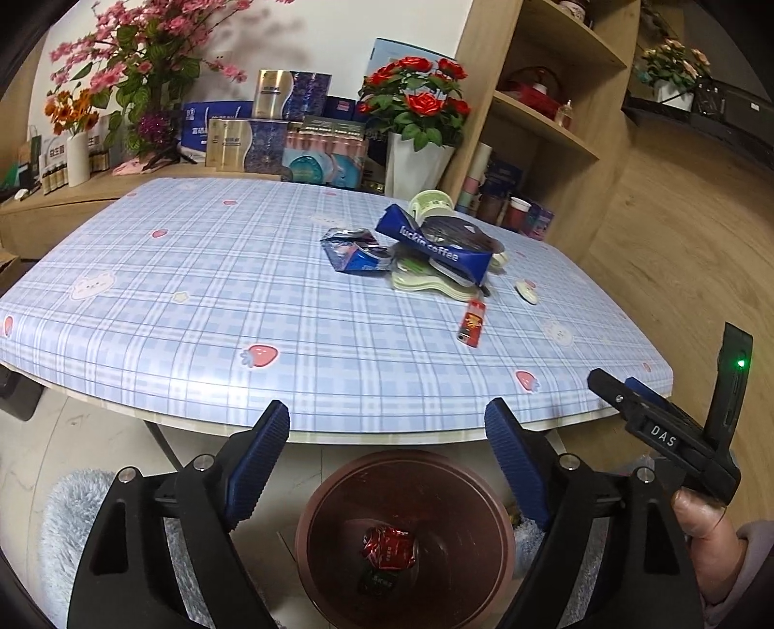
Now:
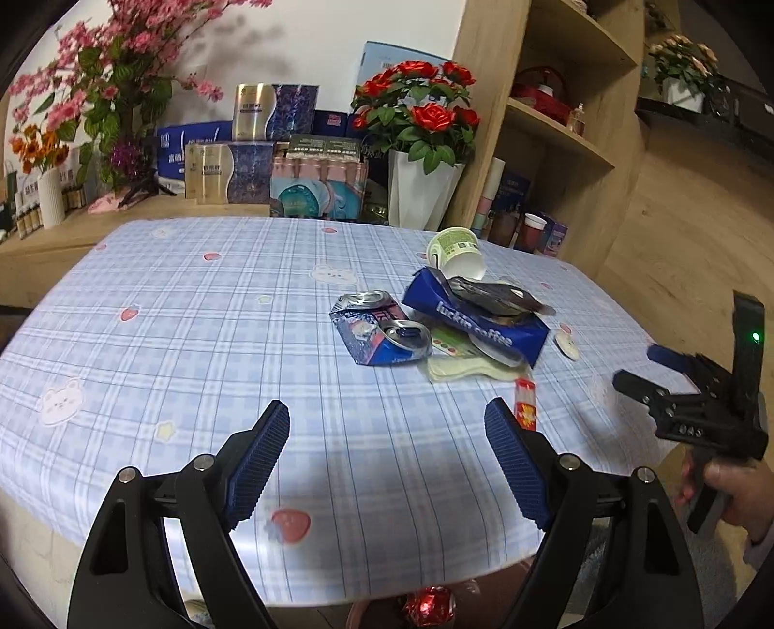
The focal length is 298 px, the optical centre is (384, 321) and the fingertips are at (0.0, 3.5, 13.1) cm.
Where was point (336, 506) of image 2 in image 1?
[299, 347]
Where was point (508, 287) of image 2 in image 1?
[462, 221]
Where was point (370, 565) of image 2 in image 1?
[318, 397]
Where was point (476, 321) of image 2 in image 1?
[430, 241]
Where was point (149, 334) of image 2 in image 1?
[175, 245]
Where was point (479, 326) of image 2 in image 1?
[432, 244]
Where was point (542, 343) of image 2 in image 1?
[486, 265]
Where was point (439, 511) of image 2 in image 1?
[381, 365]
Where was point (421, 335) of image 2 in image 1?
[387, 251]
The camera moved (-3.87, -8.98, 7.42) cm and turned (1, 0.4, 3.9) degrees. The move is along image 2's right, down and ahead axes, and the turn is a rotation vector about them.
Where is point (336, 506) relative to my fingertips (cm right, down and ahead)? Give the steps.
Same point in image 1: (299, 347)
Lens distortion: too large to triangulate
Estimated depth ≈ 16.6 cm
Right of the camera ≈ -3.2 cm
Down from the camera ≈ 12.1 cm
Offset = (right, down, depth) - fingertips = (-3.2, 12.1, 16.6) - (0.0, 3.5, 13.1) = (-3.2, 8.6, 3.5) cm
If I closed now, would that point be between the fingertips? no
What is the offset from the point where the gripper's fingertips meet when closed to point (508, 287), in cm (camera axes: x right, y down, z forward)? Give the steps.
Same point in image 1: (462, 221)
Lens distortion: too large to triangulate
Estimated depth ≈ 28.6 cm
Right of the camera ≈ 12.7 cm
Down from the camera ≈ -3.5 cm
Offset = (right, down, depth) - fingertips = (12.7, -3.5, 28.6) - (0.0, 3.5, 13.1) = (12.7, -7.0, 15.5) cm
If I closed now, would that point be between the fingertips? no
